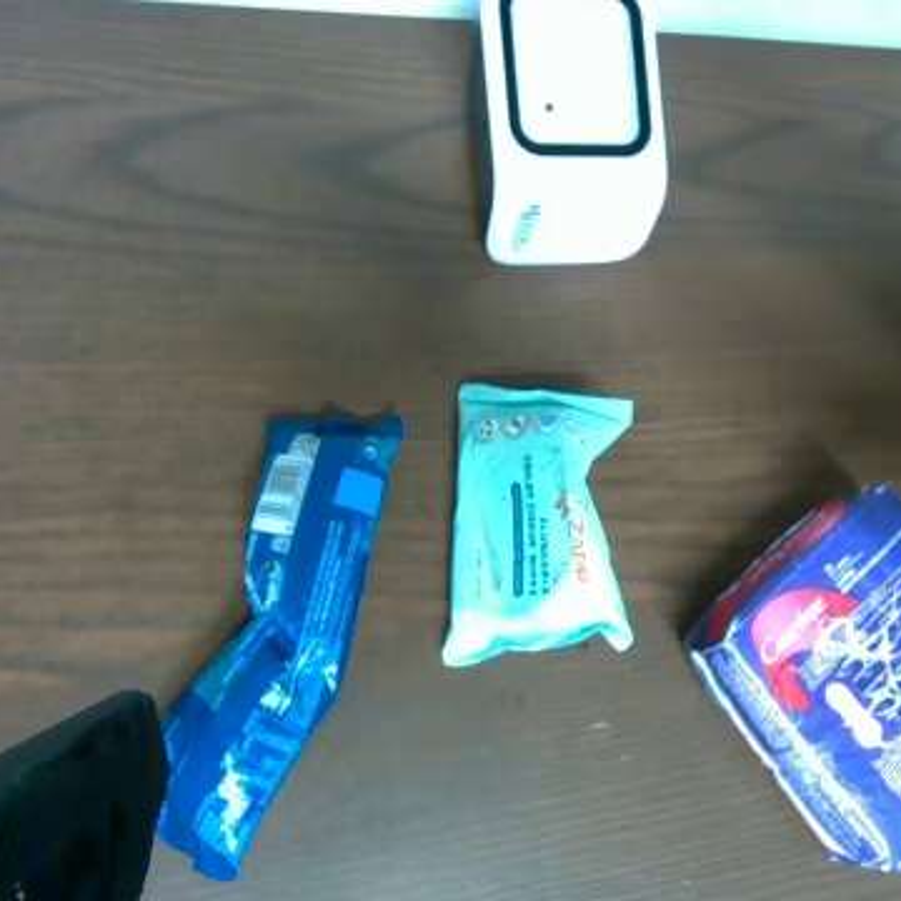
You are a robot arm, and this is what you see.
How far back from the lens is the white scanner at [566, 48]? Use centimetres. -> Approx. 38.6 cm
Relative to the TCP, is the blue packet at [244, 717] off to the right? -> No
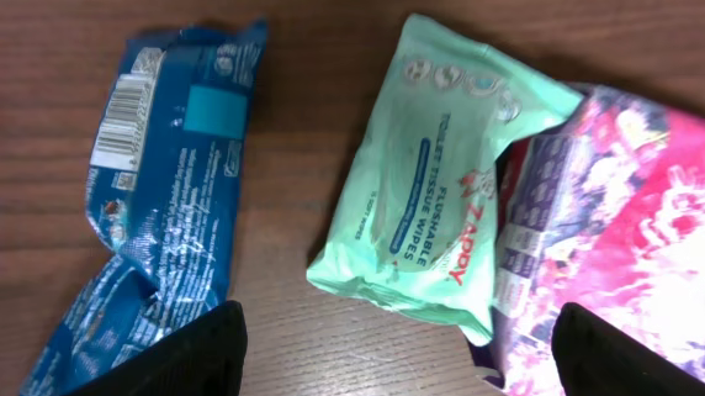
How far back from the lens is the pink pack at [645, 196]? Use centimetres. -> Approx. 15.2 cm
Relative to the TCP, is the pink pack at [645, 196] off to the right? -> Yes
